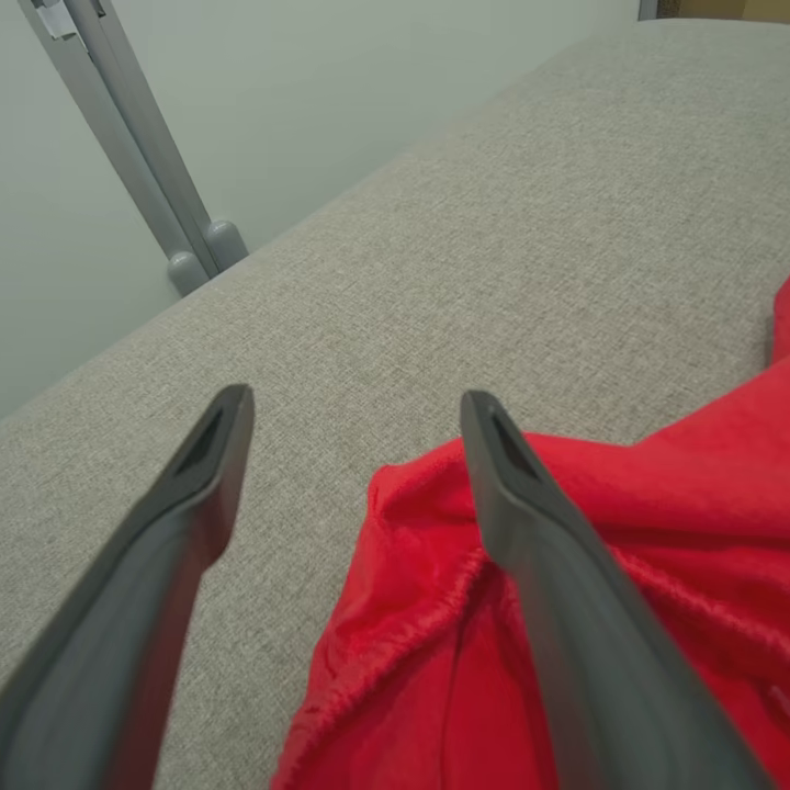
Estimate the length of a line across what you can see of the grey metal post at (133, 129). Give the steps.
True size ≈ 6.7 cm
Edges: (102, 147), (161, 114)
Apparent size = √((161 − 102)² + (147 − 114)²) = 68 px
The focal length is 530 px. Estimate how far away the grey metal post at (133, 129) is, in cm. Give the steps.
Depth = focal length × true size ÷ apparent size = 530 × 6.7 ÷ 68 = 52.2 cm
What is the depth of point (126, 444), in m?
0.233
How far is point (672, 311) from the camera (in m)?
0.211
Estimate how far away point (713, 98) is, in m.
0.318
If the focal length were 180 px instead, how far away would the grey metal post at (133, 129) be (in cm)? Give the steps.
Depth = focal length × true size ÷ apparent size = 180 × 6.7 ÷ 68 = 17.7 cm
